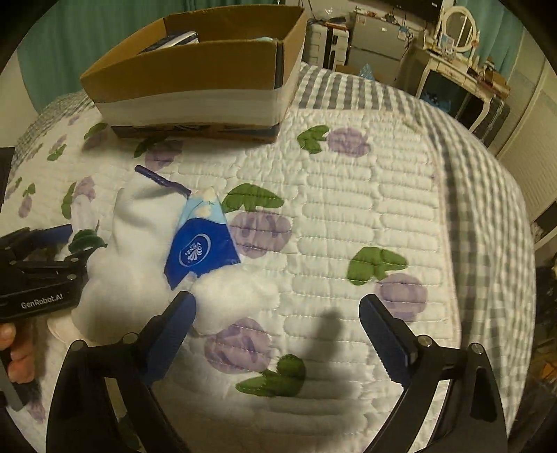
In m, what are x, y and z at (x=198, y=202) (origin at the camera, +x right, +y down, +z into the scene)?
(-0.059, -0.023, 0.151)

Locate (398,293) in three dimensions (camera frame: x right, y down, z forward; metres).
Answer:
(0.087, 0.043, 0.133)

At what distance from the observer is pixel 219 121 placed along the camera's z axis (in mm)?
175

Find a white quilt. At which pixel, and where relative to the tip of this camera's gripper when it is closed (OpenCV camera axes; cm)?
(348, 208), offset (5.5, -5.6, 3.6)

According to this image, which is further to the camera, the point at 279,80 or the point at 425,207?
the point at 425,207

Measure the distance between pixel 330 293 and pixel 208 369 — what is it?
9.8 centimetres

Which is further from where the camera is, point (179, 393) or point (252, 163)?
point (252, 163)

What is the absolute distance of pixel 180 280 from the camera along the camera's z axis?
0.409ft

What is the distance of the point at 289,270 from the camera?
148 millimetres

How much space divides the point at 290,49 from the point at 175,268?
7.30 inches

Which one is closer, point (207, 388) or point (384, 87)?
point (207, 388)

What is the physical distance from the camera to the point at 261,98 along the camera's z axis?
0.482ft

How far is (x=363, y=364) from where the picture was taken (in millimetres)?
113

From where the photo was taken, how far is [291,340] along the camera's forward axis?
125 mm

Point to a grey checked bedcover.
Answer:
(487, 194)

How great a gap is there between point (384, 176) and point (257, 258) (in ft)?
0.436

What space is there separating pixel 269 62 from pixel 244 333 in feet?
0.606

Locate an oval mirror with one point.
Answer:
(459, 24)

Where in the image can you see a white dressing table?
(449, 59)

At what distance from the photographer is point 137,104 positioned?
0.147m

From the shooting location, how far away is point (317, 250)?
6.02 inches

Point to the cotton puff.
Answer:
[233, 303]
